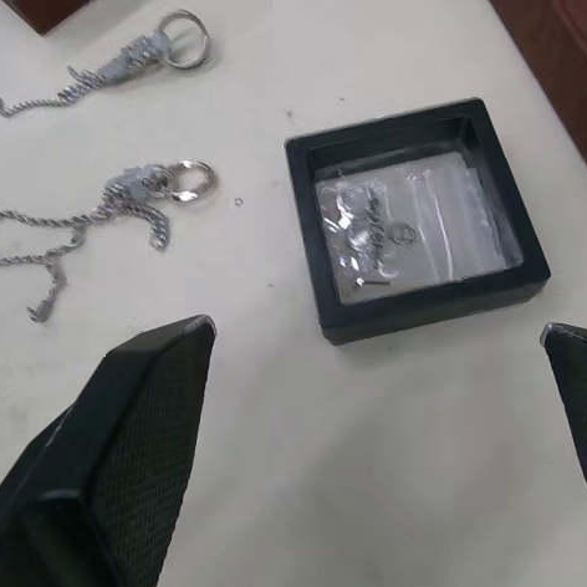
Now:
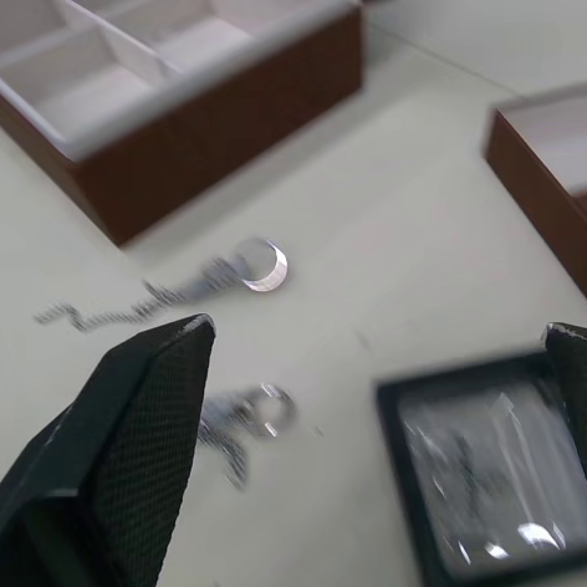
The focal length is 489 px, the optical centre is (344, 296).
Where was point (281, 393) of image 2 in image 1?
[203, 165]
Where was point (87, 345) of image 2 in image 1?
[12, 130]
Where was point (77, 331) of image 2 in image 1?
[2, 117]
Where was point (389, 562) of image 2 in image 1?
[298, 307]
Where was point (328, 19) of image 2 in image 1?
out of view
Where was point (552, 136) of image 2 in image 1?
out of view
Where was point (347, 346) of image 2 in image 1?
[271, 119]
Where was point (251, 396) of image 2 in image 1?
[173, 168]
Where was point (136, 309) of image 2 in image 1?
[59, 93]
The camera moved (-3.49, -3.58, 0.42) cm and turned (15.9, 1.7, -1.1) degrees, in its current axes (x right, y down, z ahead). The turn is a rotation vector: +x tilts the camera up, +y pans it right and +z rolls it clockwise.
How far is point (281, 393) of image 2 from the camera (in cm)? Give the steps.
Match in image 1: (203, 165)
Lens distortion: small
With the camera's turn undone = (203, 165) rotated by (-15.9, -1.7, 1.1) degrees = (193, 300)
Disparity in y = 300 − 393 = -93 px
Pixels from centre = 300 − 296 = 4 px
Depth = (focal length × move down − pixels from centre × move ahead) ÷ disparity = (489 × (-3.58) − 4 × 0.42) ÷ (-93) = (-1750.62 − 1.68) ÷ (-93) = -1752.3 ÷ (-93) = 18.8 cm
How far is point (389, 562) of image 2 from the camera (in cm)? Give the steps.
Match in image 1: (298, 307)
Lens distortion: small
With the camera's turn undone = (298, 307) rotated by (-15.9, -1.7, 1.1) degrees = (279, 446)
Disparity in y = 446 − 562 = -116 px
Pixels from centre = 446 − 296 = 150 px
Depth = (focal length × move down − pixels from centre × move ahead) ÷ disparity = (489 × (-3.58) − 150 × 0.42) ÷ (-116) = (-1750.62 − 63) ÷ (-116) = -1813.62 ÷ (-116) = 15.6 cm
